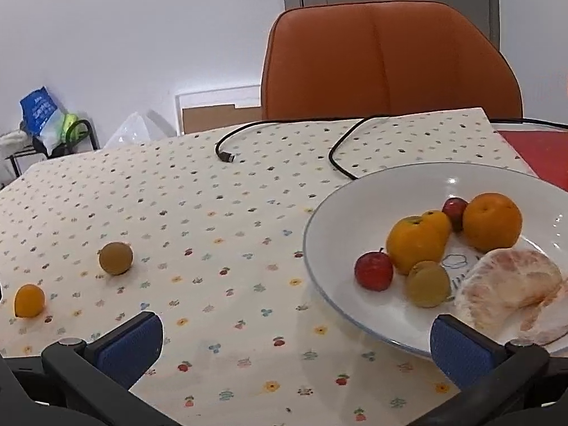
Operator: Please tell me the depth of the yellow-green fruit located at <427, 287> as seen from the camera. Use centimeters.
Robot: About 22.9 centimeters.
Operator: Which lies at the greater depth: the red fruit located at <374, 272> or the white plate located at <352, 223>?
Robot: The white plate.
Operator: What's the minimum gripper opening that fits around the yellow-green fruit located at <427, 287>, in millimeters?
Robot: About 26 millimeters.
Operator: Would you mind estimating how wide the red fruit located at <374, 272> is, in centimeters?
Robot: About 2.4 centimeters.
